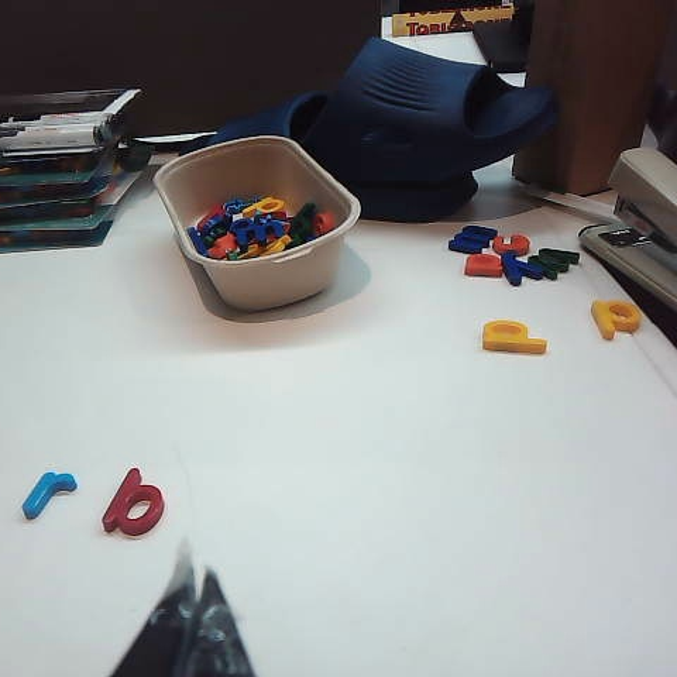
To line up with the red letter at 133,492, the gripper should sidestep left.
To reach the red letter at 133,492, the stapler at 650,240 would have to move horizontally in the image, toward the left.
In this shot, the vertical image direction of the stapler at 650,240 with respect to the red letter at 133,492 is up.
